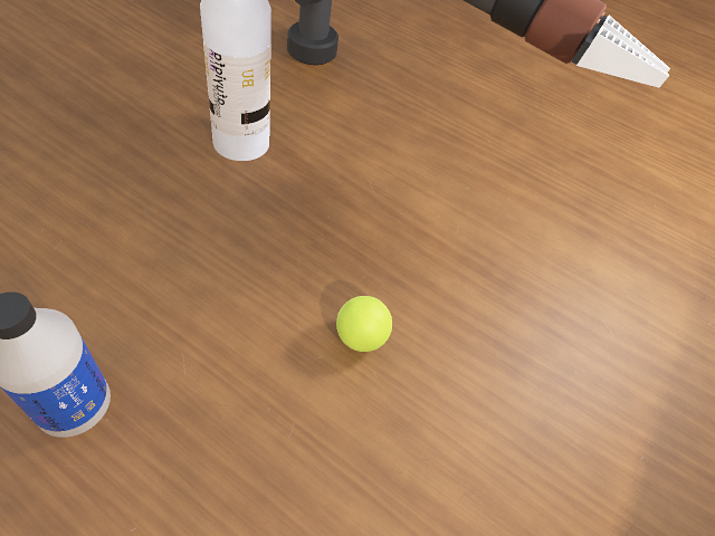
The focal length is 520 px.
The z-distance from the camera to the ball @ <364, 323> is 50.2 centimetres.
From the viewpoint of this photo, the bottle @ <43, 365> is 36.5 centimetres away.
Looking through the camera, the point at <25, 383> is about 36.3 centimetres away.
